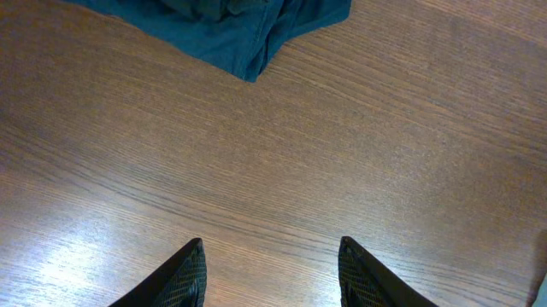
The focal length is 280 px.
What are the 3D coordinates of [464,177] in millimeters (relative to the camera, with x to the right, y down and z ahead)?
(194, 24, 281)

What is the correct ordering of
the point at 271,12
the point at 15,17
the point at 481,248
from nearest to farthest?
the point at 271,12 < the point at 15,17 < the point at 481,248

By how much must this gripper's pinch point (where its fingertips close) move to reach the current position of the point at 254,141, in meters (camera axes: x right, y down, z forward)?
(-0.019, -0.046, 0.179)

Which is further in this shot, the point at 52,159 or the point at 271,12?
the point at 52,159

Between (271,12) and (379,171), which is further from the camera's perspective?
(379,171)

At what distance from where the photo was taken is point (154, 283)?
64mm

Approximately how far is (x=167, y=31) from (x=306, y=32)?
0.12 meters

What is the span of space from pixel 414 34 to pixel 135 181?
1.006 feet

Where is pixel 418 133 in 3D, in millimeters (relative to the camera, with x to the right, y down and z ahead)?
(142, -21, 274)

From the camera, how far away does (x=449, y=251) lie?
293 mm

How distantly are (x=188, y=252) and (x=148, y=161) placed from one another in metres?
0.22

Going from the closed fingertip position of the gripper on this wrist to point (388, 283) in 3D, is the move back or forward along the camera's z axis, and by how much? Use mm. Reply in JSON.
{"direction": "back", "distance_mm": 32}

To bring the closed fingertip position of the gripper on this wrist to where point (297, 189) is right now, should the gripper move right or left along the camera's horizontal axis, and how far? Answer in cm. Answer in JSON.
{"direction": "right", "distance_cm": 2.4}

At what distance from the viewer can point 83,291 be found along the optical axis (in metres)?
0.30

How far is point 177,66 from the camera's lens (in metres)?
0.26

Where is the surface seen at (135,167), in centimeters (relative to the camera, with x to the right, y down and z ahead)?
(-14.0, 1.3, 27.7)

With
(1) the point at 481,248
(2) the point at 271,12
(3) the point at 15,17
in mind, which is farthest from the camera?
(1) the point at 481,248

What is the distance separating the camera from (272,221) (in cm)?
28.6

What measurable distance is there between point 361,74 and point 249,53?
11.0cm

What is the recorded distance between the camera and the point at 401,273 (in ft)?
0.97

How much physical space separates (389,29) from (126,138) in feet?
0.90

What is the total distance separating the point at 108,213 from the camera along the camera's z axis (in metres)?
0.28

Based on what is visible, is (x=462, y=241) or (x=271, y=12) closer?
(x=271, y=12)

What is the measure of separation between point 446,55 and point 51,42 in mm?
374

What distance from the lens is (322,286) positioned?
298 millimetres

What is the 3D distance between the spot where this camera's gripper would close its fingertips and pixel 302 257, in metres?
0.21

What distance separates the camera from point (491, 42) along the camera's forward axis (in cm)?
26.1
